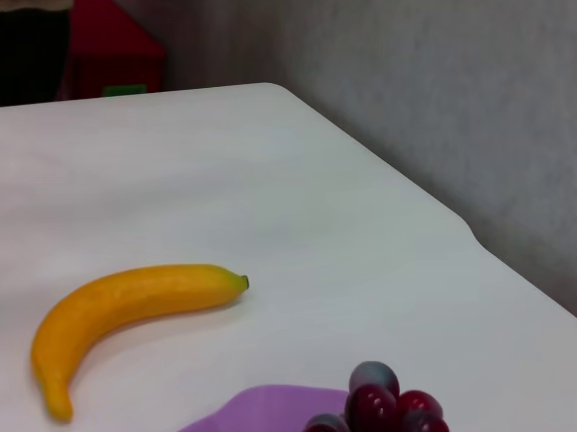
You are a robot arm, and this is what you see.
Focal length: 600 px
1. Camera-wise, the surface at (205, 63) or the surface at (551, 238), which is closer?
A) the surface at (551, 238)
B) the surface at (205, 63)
A
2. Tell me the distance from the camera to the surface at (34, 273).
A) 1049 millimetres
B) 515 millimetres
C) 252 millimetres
B
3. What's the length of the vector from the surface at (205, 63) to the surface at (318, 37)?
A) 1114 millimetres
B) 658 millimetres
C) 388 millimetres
C
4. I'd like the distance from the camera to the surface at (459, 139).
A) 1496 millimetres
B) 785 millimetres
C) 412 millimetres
B
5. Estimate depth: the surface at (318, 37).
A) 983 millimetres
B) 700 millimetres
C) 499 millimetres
A
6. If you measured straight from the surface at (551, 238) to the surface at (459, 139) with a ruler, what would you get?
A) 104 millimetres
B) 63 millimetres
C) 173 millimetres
C
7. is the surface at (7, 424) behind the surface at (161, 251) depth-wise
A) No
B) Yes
A
